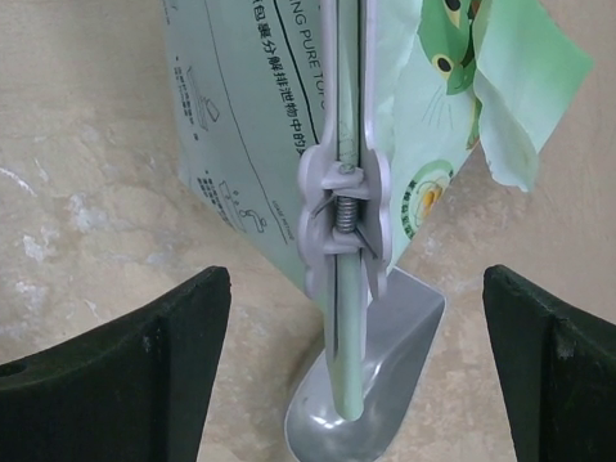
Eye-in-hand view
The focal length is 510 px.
For alignment with the metal scoop, is a left correction of the hand required? Return a boolean. True
Ignoring left-right and up-down, how far ahead of the fingers along the gripper's axis is the metal scoop? 13 mm.
